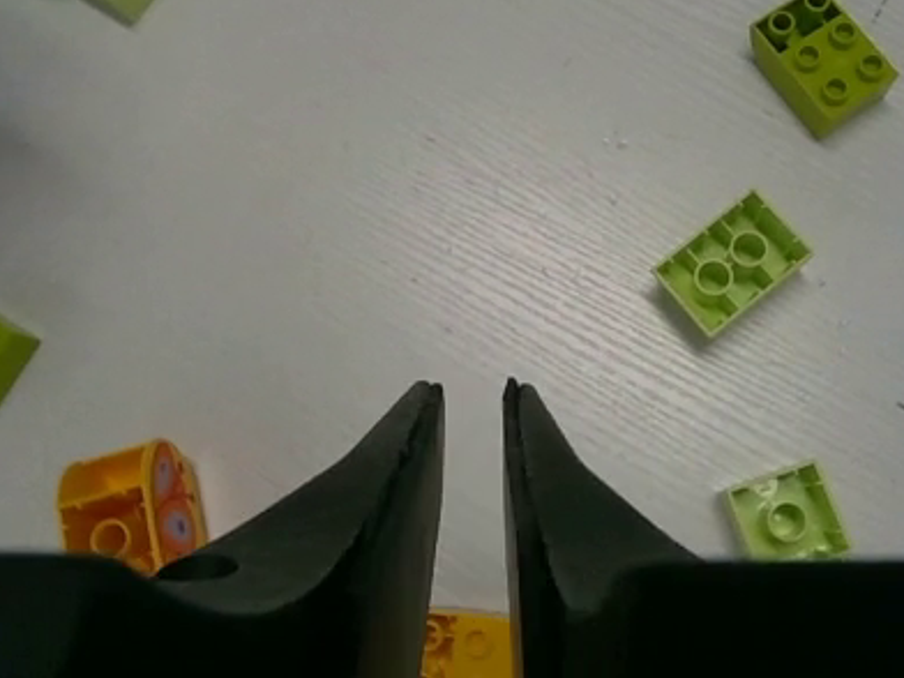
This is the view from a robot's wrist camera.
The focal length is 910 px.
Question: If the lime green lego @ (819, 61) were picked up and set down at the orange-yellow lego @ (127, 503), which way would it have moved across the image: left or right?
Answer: Left.

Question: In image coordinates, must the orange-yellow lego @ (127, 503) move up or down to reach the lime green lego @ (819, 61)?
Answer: Up.

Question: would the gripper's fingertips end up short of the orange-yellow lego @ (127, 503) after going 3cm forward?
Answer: Yes.

